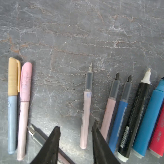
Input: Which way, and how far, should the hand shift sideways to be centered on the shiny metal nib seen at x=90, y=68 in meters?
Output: right 0.029m
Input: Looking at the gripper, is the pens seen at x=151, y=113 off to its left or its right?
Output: right
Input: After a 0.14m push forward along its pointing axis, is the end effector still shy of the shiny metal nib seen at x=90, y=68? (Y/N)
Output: N
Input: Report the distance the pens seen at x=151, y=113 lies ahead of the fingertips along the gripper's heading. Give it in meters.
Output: 0.040m
